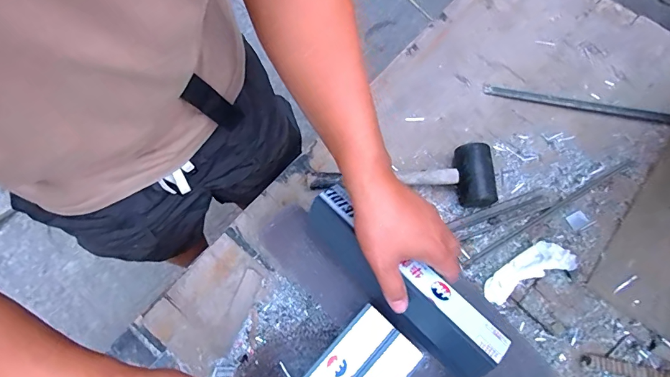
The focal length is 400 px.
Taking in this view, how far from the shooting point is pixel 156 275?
52.71 inches

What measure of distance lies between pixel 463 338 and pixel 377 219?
6.12 inches

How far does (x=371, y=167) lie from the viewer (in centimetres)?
39.7

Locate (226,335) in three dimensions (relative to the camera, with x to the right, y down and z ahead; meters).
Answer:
(-0.169, 0.228, 0.619)

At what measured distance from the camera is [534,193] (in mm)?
674

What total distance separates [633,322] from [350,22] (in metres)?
0.610

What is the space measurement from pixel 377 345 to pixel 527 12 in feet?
2.215

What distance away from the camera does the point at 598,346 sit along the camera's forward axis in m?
0.598

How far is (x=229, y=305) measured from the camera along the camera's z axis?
62.9 centimetres

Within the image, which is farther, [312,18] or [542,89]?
[542,89]

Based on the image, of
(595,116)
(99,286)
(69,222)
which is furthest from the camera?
(99,286)

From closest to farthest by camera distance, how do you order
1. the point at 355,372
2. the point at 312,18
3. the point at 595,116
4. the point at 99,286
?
the point at 312,18, the point at 355,372, the point at 595,116, the point at 99,286

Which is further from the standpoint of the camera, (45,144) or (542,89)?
(542,89)

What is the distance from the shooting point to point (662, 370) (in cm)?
57.4

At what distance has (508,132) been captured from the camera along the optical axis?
70.0 centimetres

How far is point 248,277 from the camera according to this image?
63.8 cm

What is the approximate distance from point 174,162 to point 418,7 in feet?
4.490

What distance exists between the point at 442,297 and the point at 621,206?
42.4 centimetres

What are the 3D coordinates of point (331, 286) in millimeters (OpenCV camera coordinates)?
(-5, 138, 559)

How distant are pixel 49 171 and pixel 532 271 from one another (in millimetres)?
650

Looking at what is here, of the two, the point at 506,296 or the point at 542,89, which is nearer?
the point at 506,296

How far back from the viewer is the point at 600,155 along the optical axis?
2.245 feet

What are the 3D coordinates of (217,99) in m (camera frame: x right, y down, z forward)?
(-0.148, -0.112, 0.501)
